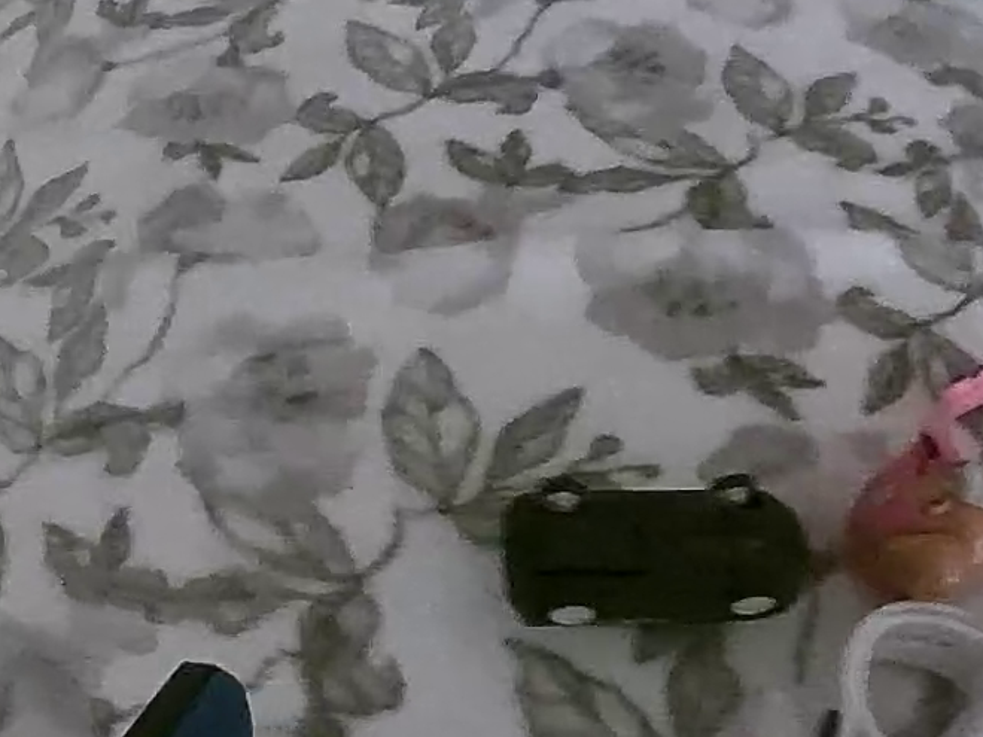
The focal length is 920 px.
I need to know whether the black toy car is too wide for fingers that open to 8 centimeters. Is it?
no

Move the black toy car, not the camera: which way, horizontally, gets it centred in the image?
left

